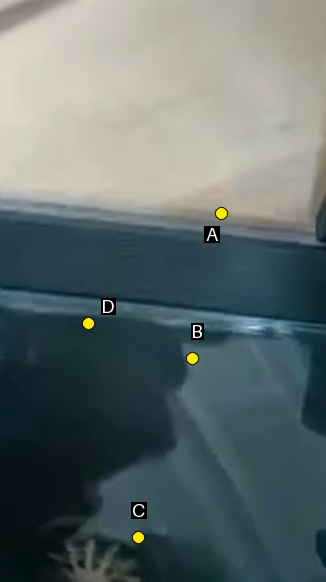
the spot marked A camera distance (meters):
0.121
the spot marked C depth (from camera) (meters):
0.138
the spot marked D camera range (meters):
0.128
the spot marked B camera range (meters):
0.129
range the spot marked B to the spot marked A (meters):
0.027
